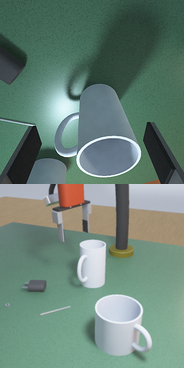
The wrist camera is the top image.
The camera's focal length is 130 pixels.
1. Check if the surface at (5, 115) is closer to camera than the mug @ (98, 126).
no
2. Estimate, in the real 3D scene, the distance from the surface at (9, 102) to the surface at (69, 154). No need to be exact. Don't use digits.
fifteen centimetres
3. Do you think the surface at (84, 105) or the surface at (69, 154) is closer to the camera?
the surface at (69, 154)
4. Say the depth of the surface at (105, 36). No need to be exact. Don't use digits.
nineteen centimetres
5. Is the surface at (9, 102) out past 50 centimetres from the camera?
no
6. Guess how far the surface at (7, 61) is from the lens. No need to be exact. Don't use digits.
eighteen centimetres
7. what is distance of the surface at (54, 31) to the camera
No need to be exact. Don't use digits.
eighteen centimetres
